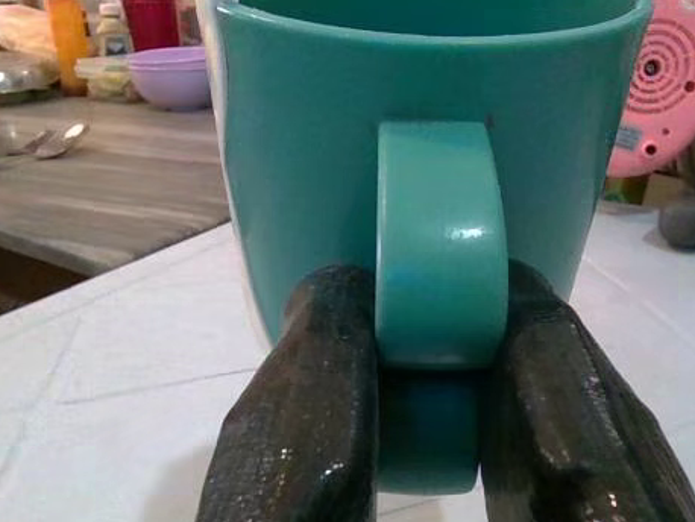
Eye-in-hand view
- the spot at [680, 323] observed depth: 34 centimetres
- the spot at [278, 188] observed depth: 10 centimetres
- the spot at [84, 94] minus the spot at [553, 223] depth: 93 centimetres
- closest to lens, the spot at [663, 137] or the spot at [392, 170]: the spot at [392, 170]
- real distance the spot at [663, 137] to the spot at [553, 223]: 43 centimetres
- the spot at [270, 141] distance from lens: 10 centimetres
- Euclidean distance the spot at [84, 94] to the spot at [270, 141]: 106 centimetres
